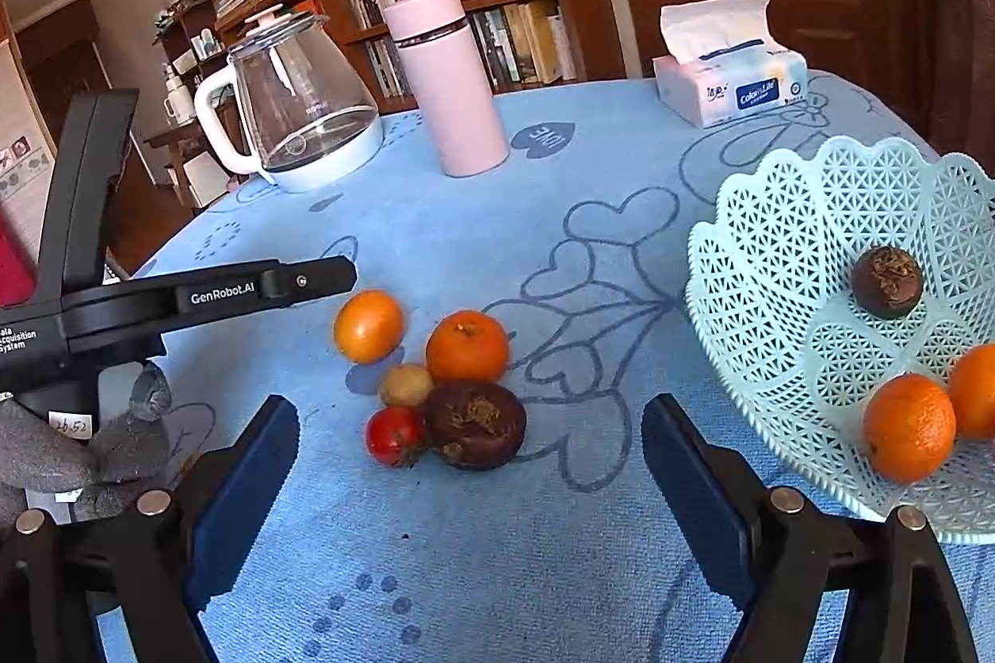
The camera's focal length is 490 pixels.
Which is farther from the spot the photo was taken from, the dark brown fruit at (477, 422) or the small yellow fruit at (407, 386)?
The small yellow fruit.
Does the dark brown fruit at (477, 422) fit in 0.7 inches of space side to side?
No.
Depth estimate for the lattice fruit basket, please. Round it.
~7 inches.
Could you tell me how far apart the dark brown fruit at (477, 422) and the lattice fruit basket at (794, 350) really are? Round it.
~6 inches.
